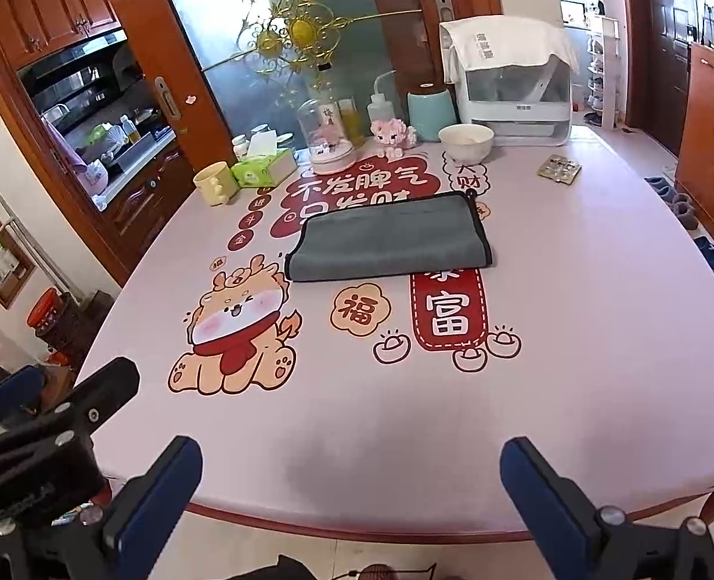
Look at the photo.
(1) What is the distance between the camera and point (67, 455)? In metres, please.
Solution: 0.074 m.
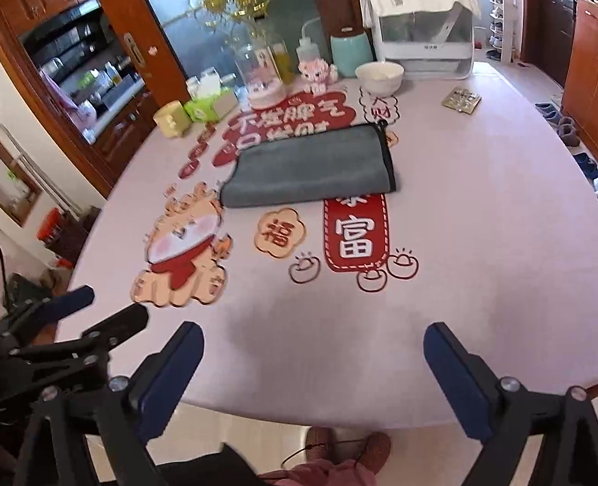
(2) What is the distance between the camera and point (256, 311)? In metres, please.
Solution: 0.374 m.
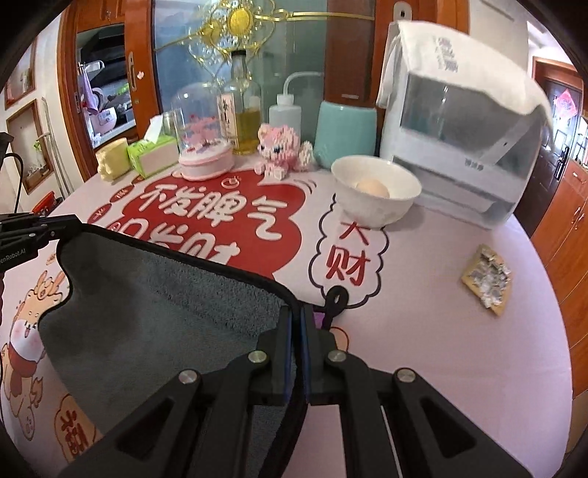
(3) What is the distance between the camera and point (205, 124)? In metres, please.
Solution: 0.333 m.
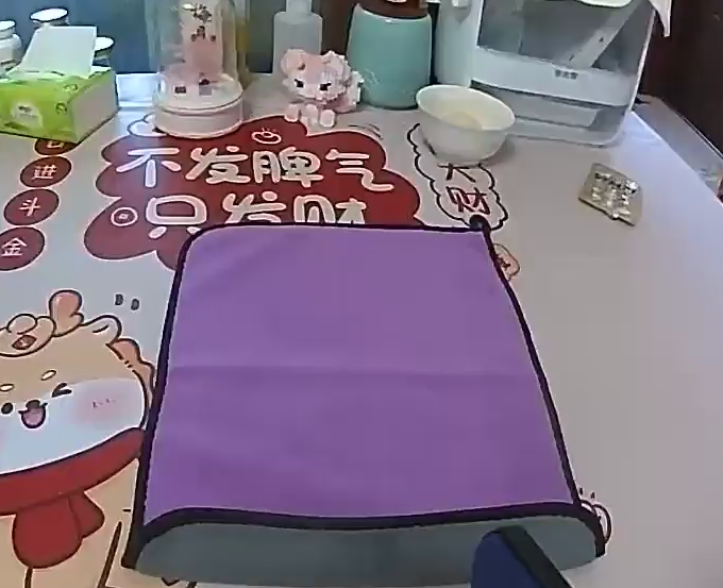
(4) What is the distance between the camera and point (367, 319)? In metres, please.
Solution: 0.522 m.
